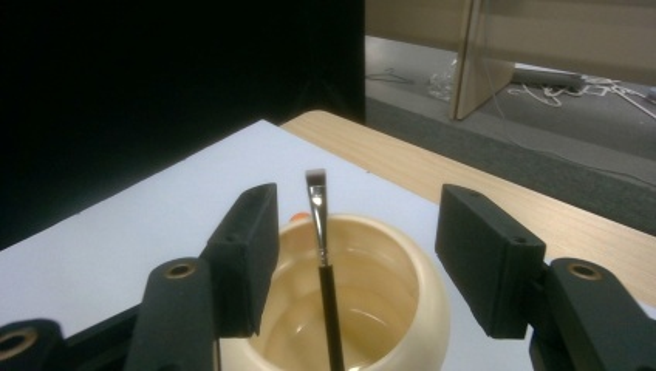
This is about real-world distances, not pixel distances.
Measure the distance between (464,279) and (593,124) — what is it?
201.2cm

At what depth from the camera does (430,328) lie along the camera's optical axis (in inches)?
5.06

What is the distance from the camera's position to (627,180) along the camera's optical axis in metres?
1.298

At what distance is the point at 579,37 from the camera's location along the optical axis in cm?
123.5

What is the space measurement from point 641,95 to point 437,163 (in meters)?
2.129

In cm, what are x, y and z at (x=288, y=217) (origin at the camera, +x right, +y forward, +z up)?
(-3.7, 32.3, -3.0)

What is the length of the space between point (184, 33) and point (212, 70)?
9.9 cm

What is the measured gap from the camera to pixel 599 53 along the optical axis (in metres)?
1.210

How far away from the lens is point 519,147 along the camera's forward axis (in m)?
1.510

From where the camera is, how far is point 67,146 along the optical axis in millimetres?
574

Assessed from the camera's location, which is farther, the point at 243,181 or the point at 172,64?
the point at 172,64

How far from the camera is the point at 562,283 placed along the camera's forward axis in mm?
60

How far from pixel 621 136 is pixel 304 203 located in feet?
5.985

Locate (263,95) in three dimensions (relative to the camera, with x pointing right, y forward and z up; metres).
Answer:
(-0.175, 0.928, 0.249)

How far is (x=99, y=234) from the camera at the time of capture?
33.0 centimetres

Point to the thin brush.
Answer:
(324, 263)

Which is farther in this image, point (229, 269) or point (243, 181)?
point (243, 181)

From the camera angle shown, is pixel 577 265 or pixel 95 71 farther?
pixel 95 71
